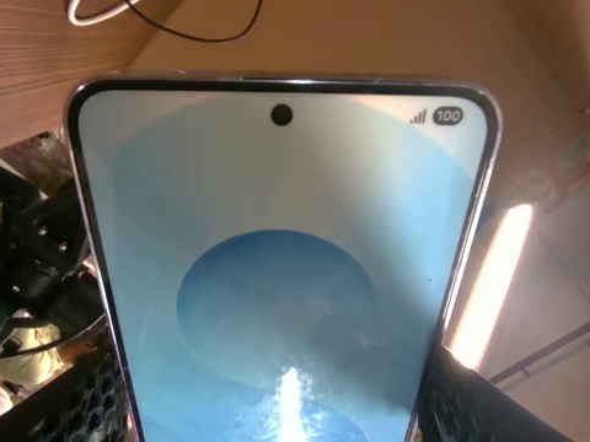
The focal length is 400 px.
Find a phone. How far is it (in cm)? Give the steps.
Location: (280, 192)
Edge pixels: (97, 260), (462, 260)
Apparent size = 462 - 97 = 365 px
Physical size ≈ 6.6 cm
Distance from the camera = focal length * physical size / apparent size = 400 * 6.6 / 365 = 7.2 cm
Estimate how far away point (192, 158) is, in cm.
6.4
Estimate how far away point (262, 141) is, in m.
0.063
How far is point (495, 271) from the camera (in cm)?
235.7
